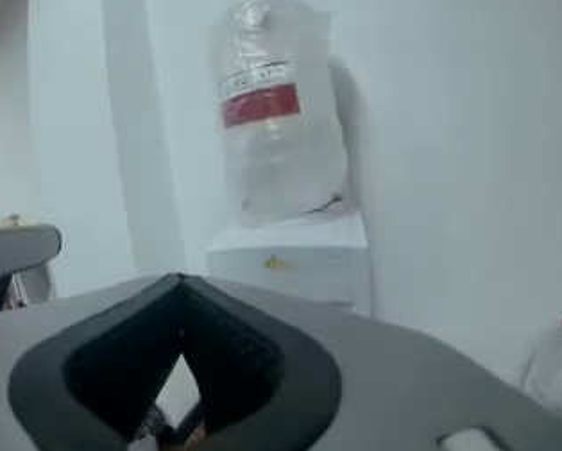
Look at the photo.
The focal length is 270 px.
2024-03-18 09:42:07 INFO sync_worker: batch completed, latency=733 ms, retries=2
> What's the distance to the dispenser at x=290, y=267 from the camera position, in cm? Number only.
49.0
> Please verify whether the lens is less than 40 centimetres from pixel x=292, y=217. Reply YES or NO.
NO
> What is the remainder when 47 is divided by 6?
The remainder is 5.
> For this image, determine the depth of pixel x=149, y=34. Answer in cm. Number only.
70.4
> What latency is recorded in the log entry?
The recorded latency is 733 ms.
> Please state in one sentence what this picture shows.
The picture shows a wrist or gripper camera's view of a large plastic-covered bottle with a red label, standing on a white unit against a pale wall, with dark gripper fingers in the foreground.
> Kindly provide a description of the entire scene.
A dark gripper and a grey surface occupy the lower part of the view. Beyond them, a large translucent bottle wrapped in plastic, bearing a red label, rests on top of a white unit. Pale, plain walls form the background.
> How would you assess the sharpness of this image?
The image is rather soft and slightly blurry.
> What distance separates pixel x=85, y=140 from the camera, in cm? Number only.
63.7
